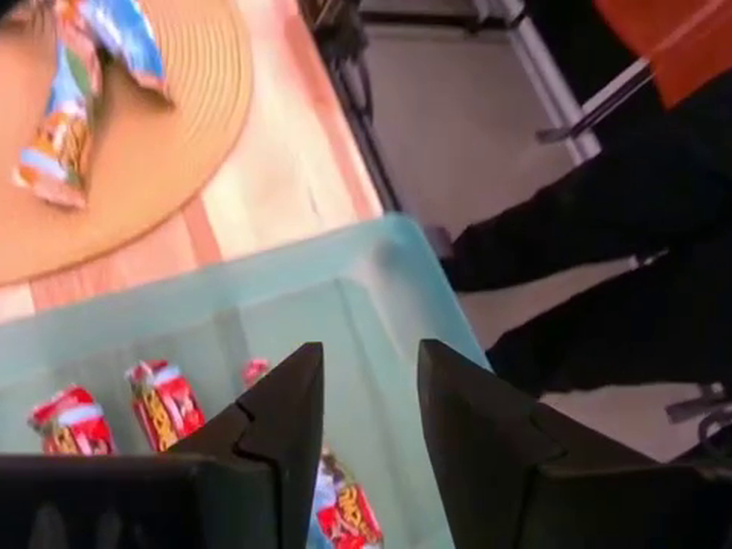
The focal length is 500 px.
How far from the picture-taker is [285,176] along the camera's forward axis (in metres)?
0.35

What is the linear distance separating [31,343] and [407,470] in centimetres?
22.2

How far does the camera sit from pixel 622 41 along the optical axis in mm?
1737

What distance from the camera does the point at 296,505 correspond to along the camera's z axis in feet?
0.24

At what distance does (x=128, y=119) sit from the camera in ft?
1.02

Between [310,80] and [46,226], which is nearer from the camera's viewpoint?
[46,226]

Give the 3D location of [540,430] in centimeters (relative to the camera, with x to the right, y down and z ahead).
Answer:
(2.3, 2.1, 6.7)

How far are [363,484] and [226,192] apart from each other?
0.660 ft

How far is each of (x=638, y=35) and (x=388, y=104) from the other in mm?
853

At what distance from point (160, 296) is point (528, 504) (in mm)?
251

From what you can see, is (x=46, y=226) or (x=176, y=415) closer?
(x=176, y=415)

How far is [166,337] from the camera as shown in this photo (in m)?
0.27

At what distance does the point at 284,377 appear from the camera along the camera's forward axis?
0.275 feet

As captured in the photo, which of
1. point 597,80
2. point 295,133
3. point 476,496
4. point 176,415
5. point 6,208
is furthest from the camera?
point 597,80

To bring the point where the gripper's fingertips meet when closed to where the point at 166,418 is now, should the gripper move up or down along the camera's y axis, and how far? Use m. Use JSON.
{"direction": "down", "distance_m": 0.048}

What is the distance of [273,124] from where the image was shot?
1.175ft

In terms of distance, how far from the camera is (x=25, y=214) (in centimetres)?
27.1

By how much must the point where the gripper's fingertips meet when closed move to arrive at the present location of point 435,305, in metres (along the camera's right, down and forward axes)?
(0.039, -0.002, 0.188)

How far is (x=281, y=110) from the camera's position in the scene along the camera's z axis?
0.37m

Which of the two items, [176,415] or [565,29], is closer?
[176,415]

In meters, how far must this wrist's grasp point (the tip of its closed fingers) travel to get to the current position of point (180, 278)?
0.19

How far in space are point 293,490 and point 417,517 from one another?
0.25 metres

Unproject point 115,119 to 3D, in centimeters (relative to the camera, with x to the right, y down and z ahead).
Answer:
(-16.2, -10.0, 30.7)

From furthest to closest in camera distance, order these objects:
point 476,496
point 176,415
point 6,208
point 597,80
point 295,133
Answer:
point 597,80, point 295,133, point 6,208, point 176,415, point 476,496

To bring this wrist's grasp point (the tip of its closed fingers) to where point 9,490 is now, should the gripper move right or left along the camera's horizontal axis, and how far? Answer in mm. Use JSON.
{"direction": "left", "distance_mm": 27}

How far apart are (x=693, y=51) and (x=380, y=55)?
3.119ft

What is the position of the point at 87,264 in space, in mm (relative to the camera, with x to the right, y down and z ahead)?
(-164, -6, 278)
